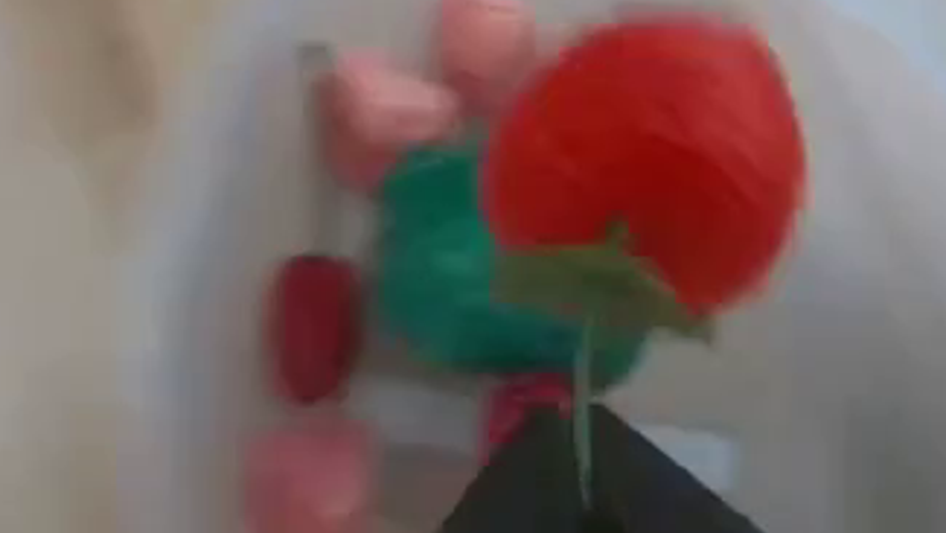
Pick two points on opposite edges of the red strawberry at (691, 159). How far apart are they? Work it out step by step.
True size ~ 3.7 cm
Opposite edges: (516, 97), (801, 199)
Apparent size = sqrt((801 - 516)**2 + (199 - 97)**2) = 303 px
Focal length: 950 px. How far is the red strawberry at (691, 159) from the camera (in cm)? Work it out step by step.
Distance from the camera = focal length * true size / apparent size = 950 * 3.7 / 303 = 11.6 cm
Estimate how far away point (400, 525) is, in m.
0.192
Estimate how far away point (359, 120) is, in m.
0.183
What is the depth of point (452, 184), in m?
0.165
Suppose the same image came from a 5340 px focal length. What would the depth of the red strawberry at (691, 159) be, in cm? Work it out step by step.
Distance from the camera = focal length * true size / apparent size = 5340 * 3.7 / 303 = 65.2 cm
